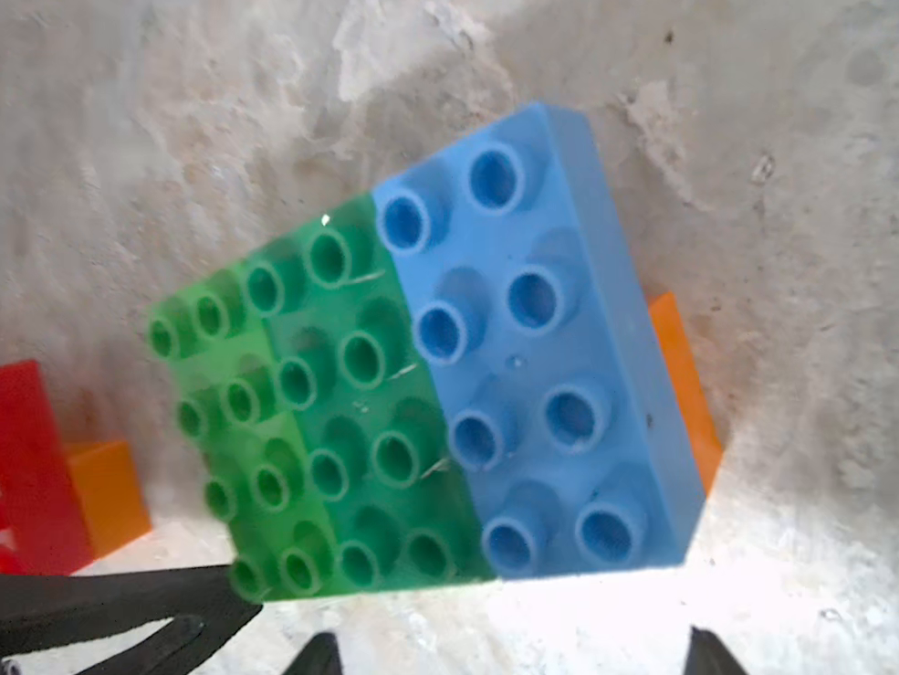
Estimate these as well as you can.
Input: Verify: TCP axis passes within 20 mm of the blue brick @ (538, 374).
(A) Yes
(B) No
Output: (B) No
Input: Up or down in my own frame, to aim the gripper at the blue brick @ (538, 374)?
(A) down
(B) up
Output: (B) up
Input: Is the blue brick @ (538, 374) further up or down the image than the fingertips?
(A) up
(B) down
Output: (A) up
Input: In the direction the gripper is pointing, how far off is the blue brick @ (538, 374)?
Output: 1.4 cm
